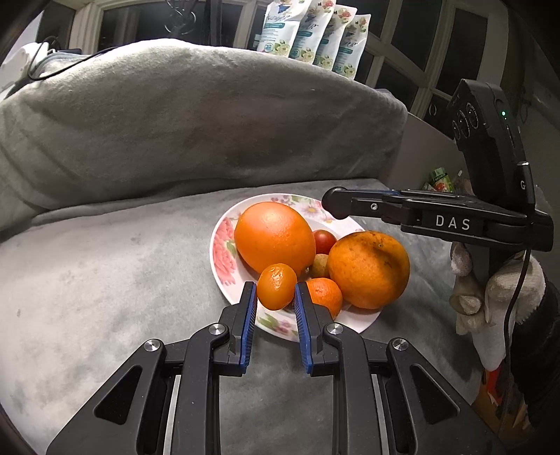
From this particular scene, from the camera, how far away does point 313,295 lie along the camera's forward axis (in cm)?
15.2

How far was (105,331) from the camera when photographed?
124 mm

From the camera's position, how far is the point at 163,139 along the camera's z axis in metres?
0.198

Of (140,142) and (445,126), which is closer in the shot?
(140,142)

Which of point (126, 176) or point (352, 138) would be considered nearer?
point (126, 176)

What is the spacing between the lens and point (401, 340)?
6.6cm

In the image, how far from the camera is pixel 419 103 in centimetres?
132.4

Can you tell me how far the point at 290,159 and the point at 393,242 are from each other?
0.693 ft

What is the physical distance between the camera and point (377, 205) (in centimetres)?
13.4

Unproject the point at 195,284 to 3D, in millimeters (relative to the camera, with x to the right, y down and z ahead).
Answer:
(-74, 47, 183)

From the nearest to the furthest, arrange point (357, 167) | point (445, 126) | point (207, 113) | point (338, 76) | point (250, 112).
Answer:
point (207, 113), point (250, 112), point (338, 76), point (357, 167), point (445, 126)

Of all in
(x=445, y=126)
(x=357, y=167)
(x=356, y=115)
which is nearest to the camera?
(x=356, y=115)

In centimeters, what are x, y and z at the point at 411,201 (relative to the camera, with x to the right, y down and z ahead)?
(7.2, -1.7, 9.8)

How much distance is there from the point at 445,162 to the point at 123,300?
37.82 inches

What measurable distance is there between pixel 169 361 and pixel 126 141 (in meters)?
0.223

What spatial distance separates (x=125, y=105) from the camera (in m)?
0.149

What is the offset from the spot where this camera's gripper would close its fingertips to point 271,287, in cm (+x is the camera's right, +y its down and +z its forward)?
(-0.2, -0.4, -1.5)

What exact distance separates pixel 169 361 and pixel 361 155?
0.426 m

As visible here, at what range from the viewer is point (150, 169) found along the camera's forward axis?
0.708 ft

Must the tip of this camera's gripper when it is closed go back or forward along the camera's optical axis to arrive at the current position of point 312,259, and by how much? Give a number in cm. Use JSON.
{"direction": "forward", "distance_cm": 5.4}

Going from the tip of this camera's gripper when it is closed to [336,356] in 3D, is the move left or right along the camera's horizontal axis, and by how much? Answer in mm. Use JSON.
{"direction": "right", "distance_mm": 23}

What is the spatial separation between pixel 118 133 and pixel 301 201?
9.13 inches

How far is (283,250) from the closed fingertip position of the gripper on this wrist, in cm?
4.3

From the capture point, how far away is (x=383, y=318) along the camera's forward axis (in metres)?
0.190

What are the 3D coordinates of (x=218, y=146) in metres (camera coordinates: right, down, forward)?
(-0.069, -0.104, 0.240)

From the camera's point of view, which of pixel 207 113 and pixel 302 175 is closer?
pixel 207 113

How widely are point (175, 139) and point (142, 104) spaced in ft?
0.188
